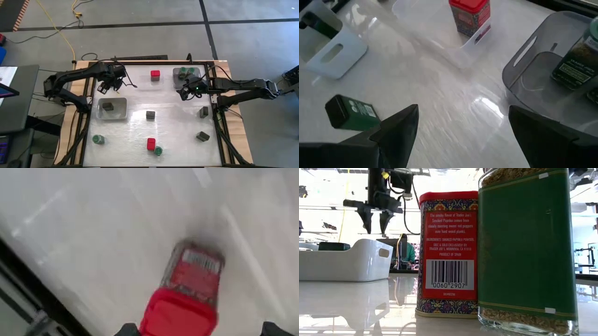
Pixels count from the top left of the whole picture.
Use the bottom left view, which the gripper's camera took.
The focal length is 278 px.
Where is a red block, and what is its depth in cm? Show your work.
Location: (184, 304)
Edge pixels: (155, 291), (217, 319)
Apparent size = sqrt((217 - 155)**2 + (319 - 291)**2) = 68 px
Real size ~ 4.2 cm
Distance = focal length * real size / apparent size = 278 * 4.2 / 68 = 17.2 cm
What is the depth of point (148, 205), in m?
0.227
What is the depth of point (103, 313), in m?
0.310
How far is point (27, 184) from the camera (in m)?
0.238
